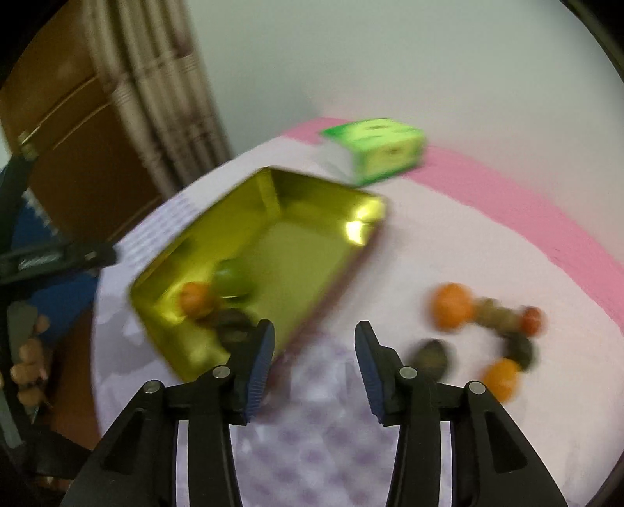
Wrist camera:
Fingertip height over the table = 70 mm
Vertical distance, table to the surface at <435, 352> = 22 mm
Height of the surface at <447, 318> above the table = 20 mm
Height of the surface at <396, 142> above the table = 56 mm
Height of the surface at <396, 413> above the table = 113 mm
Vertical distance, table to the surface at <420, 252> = 0 mm
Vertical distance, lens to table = 194 mm
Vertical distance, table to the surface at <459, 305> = 29 mm
